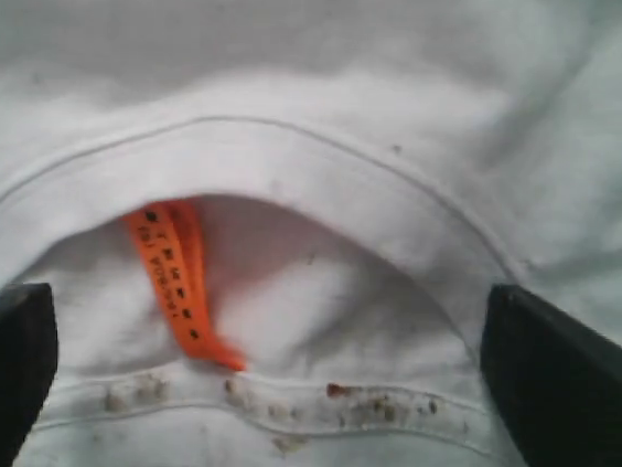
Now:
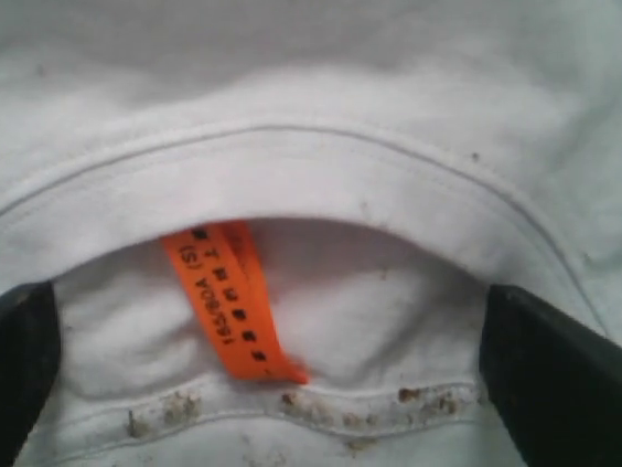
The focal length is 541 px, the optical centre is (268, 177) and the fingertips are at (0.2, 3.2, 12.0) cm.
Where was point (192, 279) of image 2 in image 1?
[148, 256]
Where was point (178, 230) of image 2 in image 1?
[135, 209]
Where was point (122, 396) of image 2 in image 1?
[102, 371]
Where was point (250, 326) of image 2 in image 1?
[189, 303]
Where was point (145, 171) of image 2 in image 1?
[113, 160]
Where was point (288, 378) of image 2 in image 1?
[222, 361]
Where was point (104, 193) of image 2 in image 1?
[80, 179]
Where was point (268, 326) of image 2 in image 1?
[201, 304]
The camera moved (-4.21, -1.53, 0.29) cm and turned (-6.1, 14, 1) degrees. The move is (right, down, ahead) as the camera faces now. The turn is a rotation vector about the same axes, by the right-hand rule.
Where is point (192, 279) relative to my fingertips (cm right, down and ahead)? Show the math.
Same point in image 1: (148, 256)
Lens distortion: small
Corrected for the turn = (148, 256) rotated by (6.1, -14, -1) degrees = (1, 205)
Disparity in x = 1 - 192 = -191 px
Pixels from centre = 1 - 268 = -267 px
Depth = (focal length × move right - pixels from centre × move ahead) / disparity = (541 × (-4.21) - (-267) × 0.29) / (-191) = (-2277.61 - (-77.43)) / (-191) = -2200.18 / (-191) = 11.5 cm
Right of the camera = (x - centre x) × depth / focal length = (192 - 268) × 11.5 / 541 = -1.6 cm
Down from the camera = (y - centre y) × depth / focal length = (279 - 177) × 11.5 / 541 = 2.2 cm
From the fingertips = (right, down, depth) - fingertips = (-1.6, 2.2, 11.5) - (0.2, 3.2, 12.0) = (-1.8, -1.0, -0.5) cm
Would closing now pinch that exact spot? maybe
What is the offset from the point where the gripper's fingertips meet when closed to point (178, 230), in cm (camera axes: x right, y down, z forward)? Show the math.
Same point in image 1: (135, 209)
Lens distortion: small
Corrected for the turn = (135, 209) rotated by (6.1, -14, -1) degrees = (-17, 155)
Disparity in x = -17 - 178 = -195 px
Pixels from centre = -17 - 268 = -285 px
Depth = (focal length × move right - pixels from centre × move ahead) / disparity = (541 × (-4.21) - (-285) × 0.29) / (-195) = (-2277.61 - (-82.65)) / (-195) = -2194.96 / (-195) = 11.3 cm
Right of the camera = (x - centre x) × depth / focal length = (178 - 268) × 11.3 / 541 = -1.9 cm
Down from the camera = (y - centre y) × depth / focal length = (230 - 177) × 11.3 / 541 = 1.1 cm
From the fingertips = (right, down, depth) - fingertips = (-1.9, 1.1, 11.3) - (0.2, 3.2, 12.0) = (-2.1, -2.1, -0.7) cm
Would closing now pinch that exact spot? no
